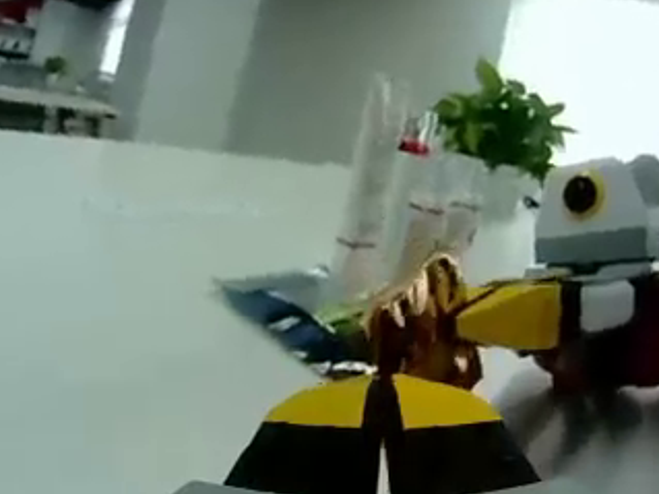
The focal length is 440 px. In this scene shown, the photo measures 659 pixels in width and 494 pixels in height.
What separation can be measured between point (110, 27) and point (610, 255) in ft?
18.412

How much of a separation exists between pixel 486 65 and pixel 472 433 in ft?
3.683

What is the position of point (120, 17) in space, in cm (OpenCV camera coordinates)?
(-252.5, -252.6, 417.6)

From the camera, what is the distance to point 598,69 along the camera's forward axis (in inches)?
76.13

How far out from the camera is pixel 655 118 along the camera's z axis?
1.756 m

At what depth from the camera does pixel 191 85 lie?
255.1 centimetres

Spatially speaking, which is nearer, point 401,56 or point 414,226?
point 414,226

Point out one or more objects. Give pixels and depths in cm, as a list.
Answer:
- green plant (505,120): 96.2 cm
- dark flat pouch (279,323): 27.8 cm

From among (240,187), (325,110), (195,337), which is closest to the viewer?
(195,337)

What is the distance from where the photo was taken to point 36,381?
0.528 feet

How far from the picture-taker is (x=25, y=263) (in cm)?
26.0

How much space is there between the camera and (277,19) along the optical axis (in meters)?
3.561

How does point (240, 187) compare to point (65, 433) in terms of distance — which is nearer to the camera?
point (65, 433)

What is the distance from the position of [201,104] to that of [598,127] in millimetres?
2407

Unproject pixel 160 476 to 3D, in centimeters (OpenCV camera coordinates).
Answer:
(-6.4, 8.7, 13.9)

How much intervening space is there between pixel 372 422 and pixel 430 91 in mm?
2820

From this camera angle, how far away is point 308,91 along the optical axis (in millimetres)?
3332

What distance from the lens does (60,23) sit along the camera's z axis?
174.97 inches
